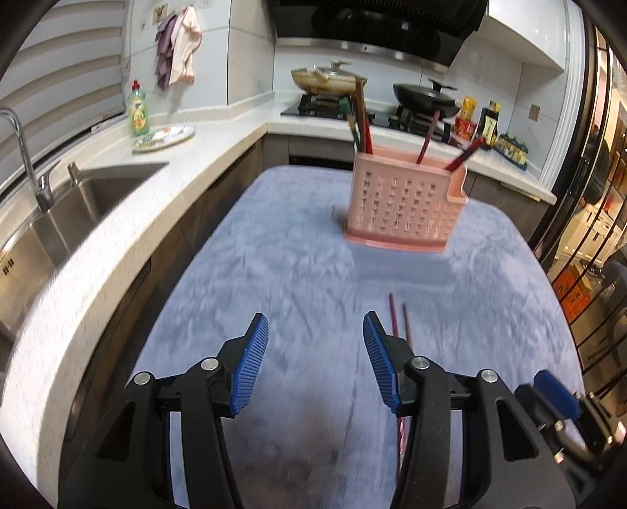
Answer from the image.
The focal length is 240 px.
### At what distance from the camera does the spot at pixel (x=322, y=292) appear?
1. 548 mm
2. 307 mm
2

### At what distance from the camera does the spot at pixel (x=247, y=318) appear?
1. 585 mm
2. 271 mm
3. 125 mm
2

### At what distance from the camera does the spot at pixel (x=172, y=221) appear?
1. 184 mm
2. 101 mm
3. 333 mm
3

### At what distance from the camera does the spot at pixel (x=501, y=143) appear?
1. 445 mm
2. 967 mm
2

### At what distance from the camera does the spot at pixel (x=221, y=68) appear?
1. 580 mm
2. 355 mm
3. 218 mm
1

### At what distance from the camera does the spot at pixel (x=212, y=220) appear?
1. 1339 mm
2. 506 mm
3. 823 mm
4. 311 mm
2

